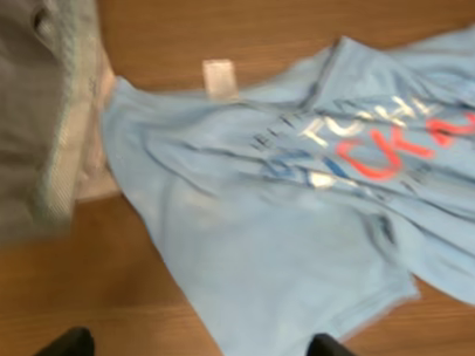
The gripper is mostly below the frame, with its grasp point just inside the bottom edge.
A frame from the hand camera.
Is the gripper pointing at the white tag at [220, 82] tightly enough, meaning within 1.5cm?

no

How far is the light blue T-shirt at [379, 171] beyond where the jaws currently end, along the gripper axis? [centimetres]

28.4

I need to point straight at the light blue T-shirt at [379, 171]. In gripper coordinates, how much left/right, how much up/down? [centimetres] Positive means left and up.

[-17.6, -5.7]

